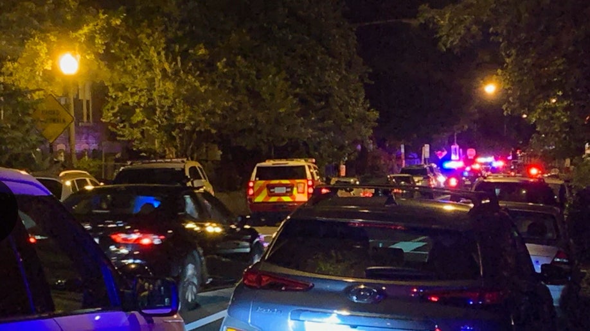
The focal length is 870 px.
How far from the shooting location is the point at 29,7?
1698cm

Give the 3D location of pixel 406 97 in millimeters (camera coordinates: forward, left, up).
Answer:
(49344, -6315, 3840)

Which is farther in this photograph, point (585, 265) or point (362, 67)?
point (362, 67)

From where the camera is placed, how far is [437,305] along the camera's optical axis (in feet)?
16.3

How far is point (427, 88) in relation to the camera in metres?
49.5

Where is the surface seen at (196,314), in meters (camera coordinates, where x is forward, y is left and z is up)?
(10.30, 1.17, -1.77)

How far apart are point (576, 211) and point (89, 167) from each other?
15135 mm

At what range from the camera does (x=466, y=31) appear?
1700 cm

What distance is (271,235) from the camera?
69.4 ft

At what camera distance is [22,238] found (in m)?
3.33

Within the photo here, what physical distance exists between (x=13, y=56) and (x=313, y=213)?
1254 centimetres

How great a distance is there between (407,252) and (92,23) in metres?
15.8

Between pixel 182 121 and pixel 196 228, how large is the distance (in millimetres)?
16488

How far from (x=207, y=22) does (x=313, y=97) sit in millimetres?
6824

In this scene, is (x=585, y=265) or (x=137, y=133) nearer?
(x=585, y=265)

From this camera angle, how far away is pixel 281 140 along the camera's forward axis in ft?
103

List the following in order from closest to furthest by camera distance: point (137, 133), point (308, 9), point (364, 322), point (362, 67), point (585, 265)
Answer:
point (364, 322) < point (585, 265) < point (137, 133) < point (308, 9) < point (362, 67)

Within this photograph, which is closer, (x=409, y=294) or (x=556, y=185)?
(x=409, y=294)

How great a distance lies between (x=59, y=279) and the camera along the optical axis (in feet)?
13.1

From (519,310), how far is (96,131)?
30.7 m

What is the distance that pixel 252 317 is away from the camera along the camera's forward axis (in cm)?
525

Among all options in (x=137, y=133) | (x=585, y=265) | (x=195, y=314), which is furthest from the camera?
(x=137, y=133)

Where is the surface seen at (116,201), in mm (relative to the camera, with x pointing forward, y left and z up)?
(10984, 2256, -450)
